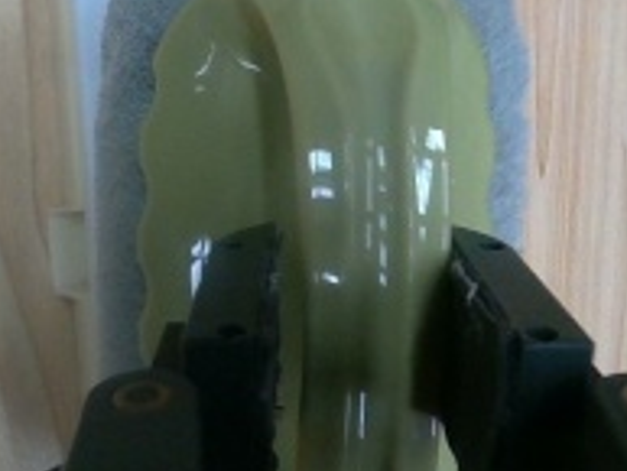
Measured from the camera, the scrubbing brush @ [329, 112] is 8.8 cm away.
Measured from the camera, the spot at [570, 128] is 24.4 cm away.
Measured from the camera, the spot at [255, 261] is 8.6 cm away.
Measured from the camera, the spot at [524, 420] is 7.7 cm away.
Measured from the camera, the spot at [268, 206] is 9.3 cm away.
